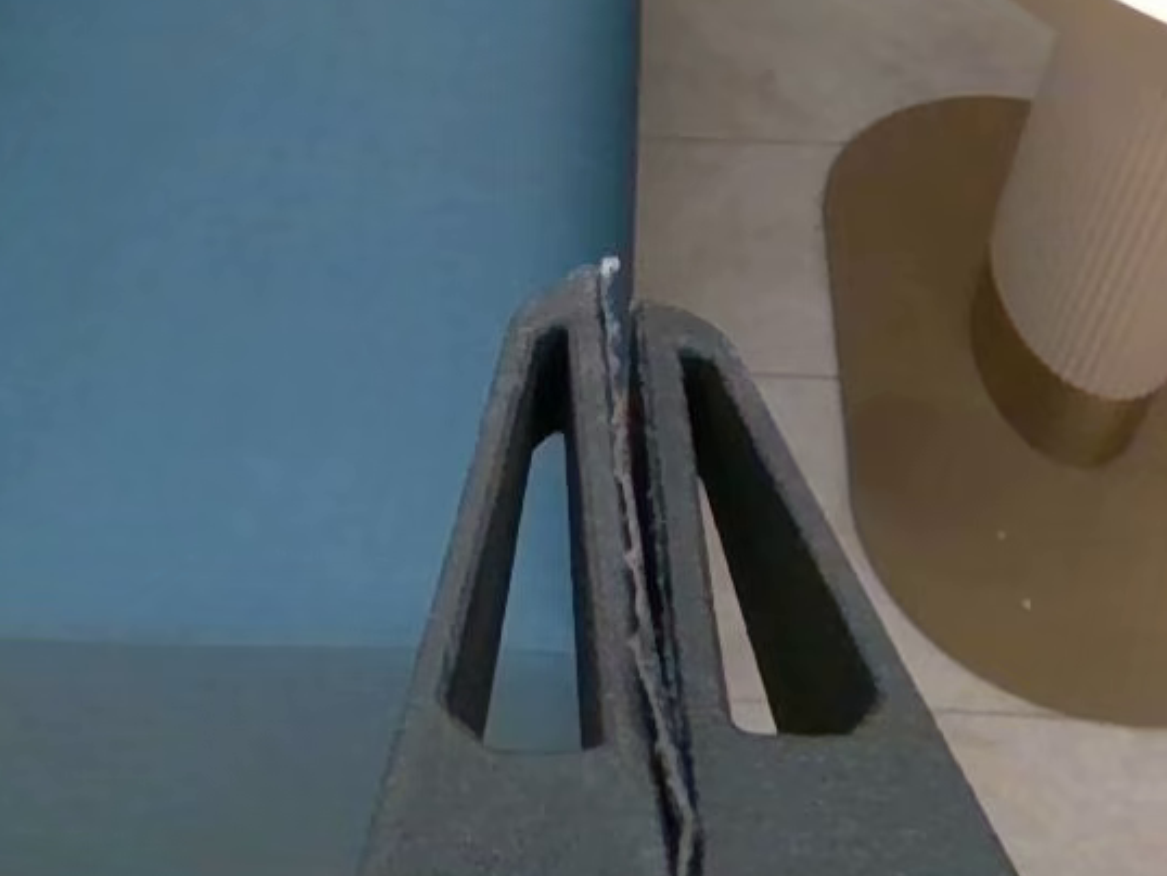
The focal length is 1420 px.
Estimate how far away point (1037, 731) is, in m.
1.06
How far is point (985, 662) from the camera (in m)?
1.09
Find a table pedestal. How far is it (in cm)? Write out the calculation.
Position in the image: (1087, 486)
Edges: (1038, 102), (1124, 721)
Apparent size = √((1124 − 1038)² + (721 − 102)²) = 625 px
Physical size ≈ 47.8 cm
Distance from the camera = focal length × physical size / apparent size = 1420 × 47.8 / 625 = 108.6 cm
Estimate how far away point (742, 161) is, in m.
1.48
